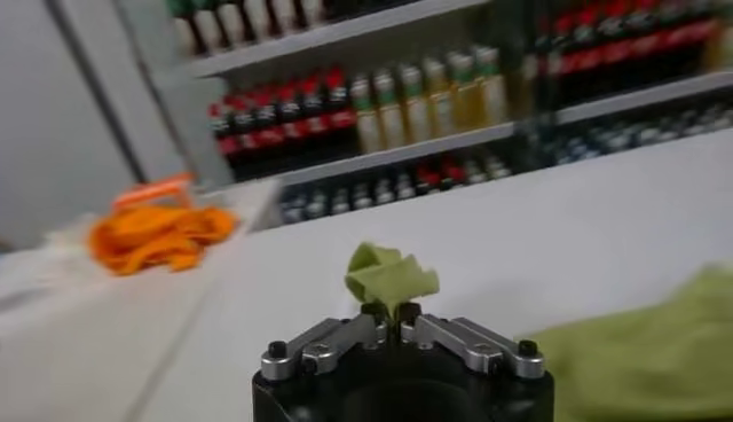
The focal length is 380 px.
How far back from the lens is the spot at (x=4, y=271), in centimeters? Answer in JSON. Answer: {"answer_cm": 80.2}
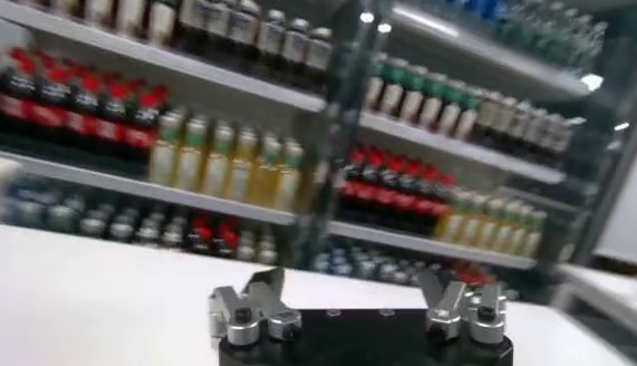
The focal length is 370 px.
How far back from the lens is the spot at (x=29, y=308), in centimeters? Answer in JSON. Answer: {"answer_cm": 39.0}
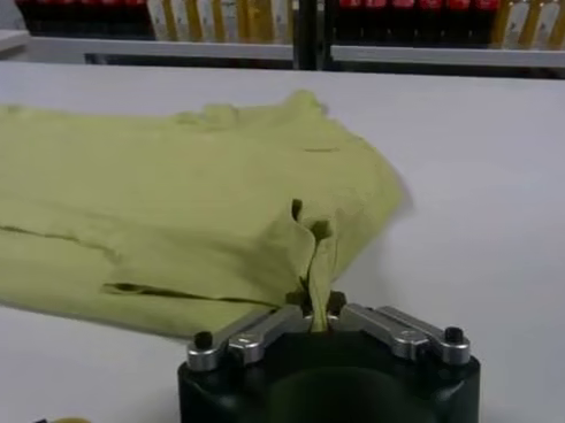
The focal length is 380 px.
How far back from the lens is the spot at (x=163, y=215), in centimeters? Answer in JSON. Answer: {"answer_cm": 31.5}
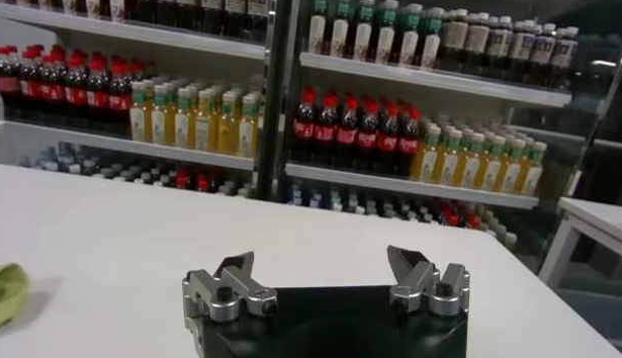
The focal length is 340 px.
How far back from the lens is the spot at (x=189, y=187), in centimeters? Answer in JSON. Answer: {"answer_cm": 120.5}
